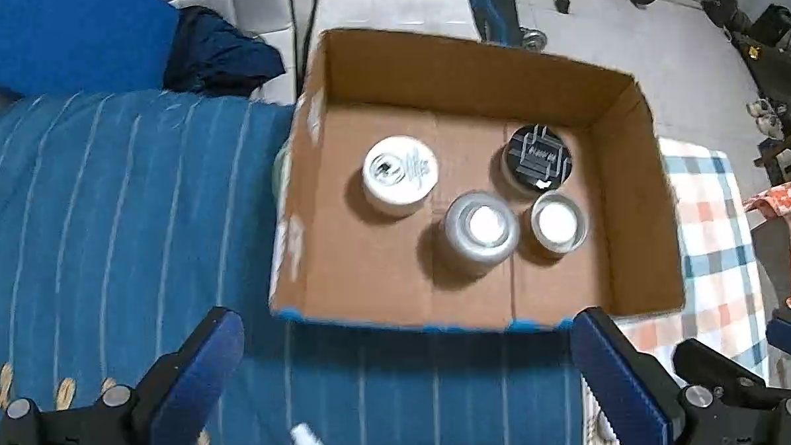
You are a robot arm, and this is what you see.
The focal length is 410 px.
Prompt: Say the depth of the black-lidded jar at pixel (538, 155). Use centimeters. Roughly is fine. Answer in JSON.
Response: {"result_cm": 41}

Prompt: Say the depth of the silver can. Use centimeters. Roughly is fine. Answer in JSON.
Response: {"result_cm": 35}

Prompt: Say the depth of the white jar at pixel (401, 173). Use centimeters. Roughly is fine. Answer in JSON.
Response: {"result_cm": 37}

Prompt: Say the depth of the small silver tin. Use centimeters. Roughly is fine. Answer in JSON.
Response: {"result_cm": 39}

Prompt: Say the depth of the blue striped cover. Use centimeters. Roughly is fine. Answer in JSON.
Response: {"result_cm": 34}

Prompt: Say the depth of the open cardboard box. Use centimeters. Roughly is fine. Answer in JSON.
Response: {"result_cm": 37}

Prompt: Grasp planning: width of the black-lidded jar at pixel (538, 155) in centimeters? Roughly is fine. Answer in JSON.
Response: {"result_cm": 7}

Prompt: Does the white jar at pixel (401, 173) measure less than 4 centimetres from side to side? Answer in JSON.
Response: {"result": false}

